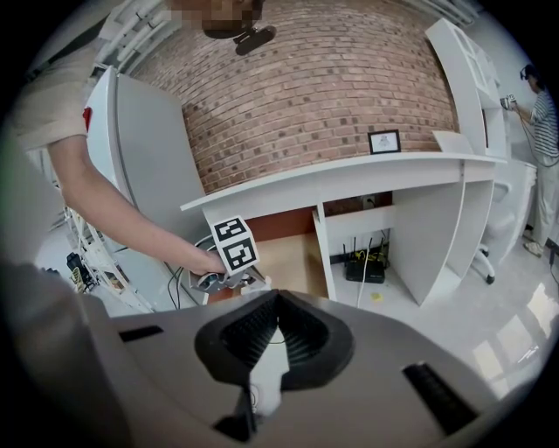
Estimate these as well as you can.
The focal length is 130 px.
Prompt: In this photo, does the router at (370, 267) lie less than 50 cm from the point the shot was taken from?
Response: Nope.

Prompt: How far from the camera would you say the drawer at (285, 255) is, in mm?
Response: Approx. 412 mm.

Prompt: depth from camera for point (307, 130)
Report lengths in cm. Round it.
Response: Approx. 68 cm.

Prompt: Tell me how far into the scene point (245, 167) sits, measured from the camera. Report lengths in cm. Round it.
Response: Approx. 80 cm.

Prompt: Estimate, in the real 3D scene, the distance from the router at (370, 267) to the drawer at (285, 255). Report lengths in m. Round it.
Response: Approx. 0.72 m.

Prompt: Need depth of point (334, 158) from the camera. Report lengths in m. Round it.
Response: Approx. 0.73 m.

